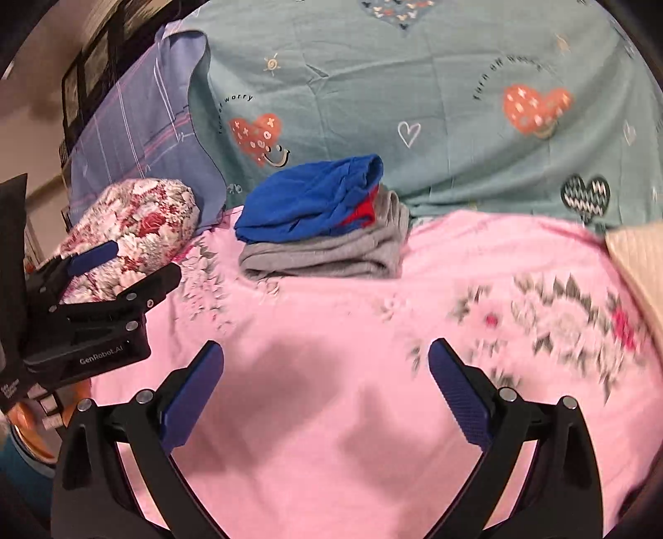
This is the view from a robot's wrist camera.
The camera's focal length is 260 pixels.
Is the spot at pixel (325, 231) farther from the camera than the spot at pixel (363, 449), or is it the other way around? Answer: spot at pixel (325, 231)
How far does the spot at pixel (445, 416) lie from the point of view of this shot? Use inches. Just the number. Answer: 7.4
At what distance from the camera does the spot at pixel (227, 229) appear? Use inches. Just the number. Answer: 21.9
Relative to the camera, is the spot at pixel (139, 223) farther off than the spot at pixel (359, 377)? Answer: Yes
